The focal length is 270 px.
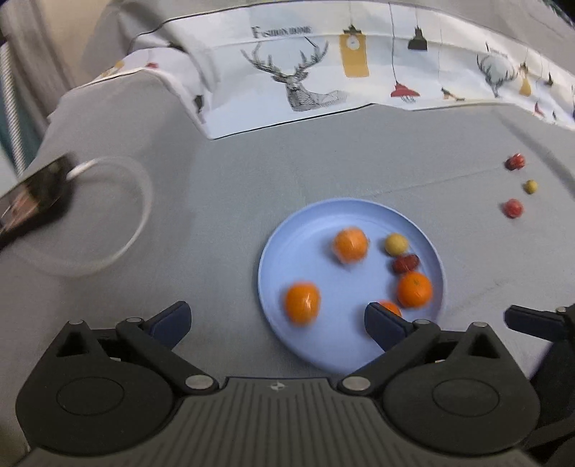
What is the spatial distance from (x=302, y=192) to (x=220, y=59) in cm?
33.1

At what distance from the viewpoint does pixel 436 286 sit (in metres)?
0.243

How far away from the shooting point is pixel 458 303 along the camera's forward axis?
0.795 ft

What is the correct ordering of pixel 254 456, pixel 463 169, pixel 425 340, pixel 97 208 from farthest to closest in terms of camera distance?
1. pixel 463 169
2. pixel 97 208
3. pixel 425 340
4. pixel 254 456

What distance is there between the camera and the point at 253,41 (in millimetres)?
430

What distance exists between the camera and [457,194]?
1.082ft

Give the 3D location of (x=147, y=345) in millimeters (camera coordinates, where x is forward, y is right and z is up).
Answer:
(75, -43, -35)

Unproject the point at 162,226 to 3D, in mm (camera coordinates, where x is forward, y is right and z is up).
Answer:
(242, -114, 12)

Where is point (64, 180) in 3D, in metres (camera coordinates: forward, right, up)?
(0.156, -0.170, 0.046)

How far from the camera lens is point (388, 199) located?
13.21 inches

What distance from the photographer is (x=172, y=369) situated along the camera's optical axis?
0.211 ft

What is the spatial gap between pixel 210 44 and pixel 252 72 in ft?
0.346

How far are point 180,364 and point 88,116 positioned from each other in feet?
1.023

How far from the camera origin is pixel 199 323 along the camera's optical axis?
0.212 metres

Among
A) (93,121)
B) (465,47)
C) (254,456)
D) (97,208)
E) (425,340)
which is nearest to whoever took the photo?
(254,456)

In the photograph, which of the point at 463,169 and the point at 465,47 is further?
the point at 465,47

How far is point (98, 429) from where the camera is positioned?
0.116ft

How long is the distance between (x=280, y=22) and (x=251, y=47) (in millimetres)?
87

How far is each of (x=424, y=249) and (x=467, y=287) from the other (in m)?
0.074

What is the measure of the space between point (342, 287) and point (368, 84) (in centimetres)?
47.2

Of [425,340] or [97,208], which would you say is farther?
[97,208]

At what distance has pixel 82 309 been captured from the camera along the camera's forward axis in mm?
141

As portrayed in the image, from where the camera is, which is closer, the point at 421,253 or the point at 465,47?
the point at 421,253
